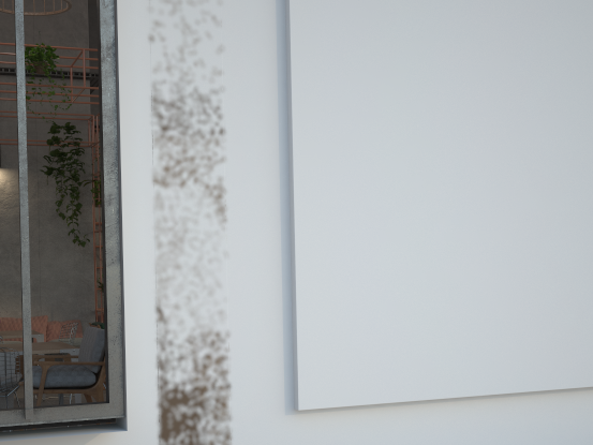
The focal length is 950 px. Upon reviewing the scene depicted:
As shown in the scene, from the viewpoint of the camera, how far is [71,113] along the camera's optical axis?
15.1m

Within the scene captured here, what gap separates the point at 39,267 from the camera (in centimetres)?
1475

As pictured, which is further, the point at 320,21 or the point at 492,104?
the point at 492,104

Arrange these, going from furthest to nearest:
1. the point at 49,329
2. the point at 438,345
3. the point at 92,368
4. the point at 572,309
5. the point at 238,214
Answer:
the point at 49,329, the point at 92,368, the point at 572,309, the point at 438,345, the point at 238,214

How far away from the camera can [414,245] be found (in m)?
5.89

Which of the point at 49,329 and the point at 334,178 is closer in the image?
the point at 334,178

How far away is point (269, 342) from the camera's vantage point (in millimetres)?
5574

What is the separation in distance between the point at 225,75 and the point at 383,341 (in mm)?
1845

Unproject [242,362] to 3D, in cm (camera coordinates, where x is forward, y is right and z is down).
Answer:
(550, -31, 82)

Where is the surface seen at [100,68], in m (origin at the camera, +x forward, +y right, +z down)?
(4.98, -1.01, -0.80)

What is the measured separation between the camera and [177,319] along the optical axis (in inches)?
212

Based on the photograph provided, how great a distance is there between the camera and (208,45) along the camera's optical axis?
554 cm

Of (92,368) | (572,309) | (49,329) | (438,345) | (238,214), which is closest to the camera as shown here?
(238,214)

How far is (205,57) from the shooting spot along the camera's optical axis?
5533 millimetres

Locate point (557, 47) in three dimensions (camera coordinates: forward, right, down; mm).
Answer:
(6374, 1723, -1152)

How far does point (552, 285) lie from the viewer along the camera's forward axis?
6.26m

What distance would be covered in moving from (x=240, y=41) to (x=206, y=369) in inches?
75.4

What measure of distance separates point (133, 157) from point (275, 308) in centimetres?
120

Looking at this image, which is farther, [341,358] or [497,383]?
[497,383]

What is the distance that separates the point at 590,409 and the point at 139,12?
391cm

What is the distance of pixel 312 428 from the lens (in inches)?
222

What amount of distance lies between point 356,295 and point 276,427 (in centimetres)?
92

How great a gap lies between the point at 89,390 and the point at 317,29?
10.8ft
